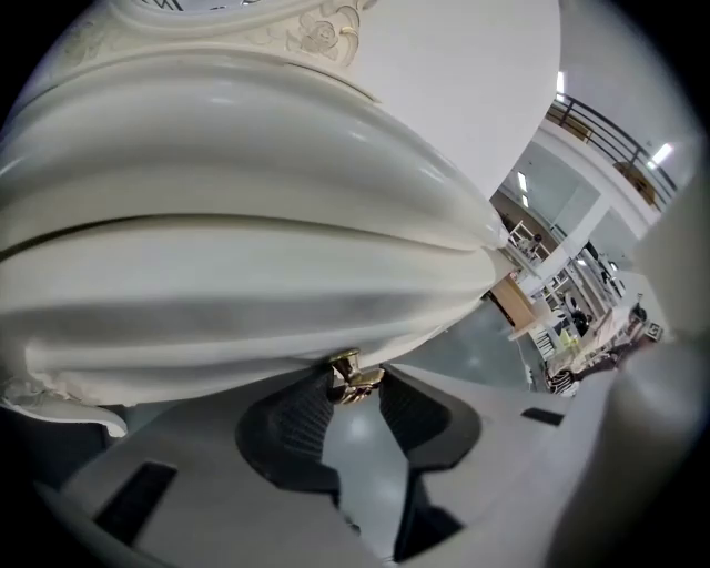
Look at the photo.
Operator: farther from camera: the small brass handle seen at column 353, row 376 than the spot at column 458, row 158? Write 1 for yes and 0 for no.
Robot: 0
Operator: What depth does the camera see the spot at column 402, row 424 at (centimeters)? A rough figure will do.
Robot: About 7 cm
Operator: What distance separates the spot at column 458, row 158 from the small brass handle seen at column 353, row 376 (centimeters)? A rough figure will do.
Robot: About 93 cm
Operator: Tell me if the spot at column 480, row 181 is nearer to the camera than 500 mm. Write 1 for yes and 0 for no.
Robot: 0
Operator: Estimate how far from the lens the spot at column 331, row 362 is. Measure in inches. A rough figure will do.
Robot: About 4 in
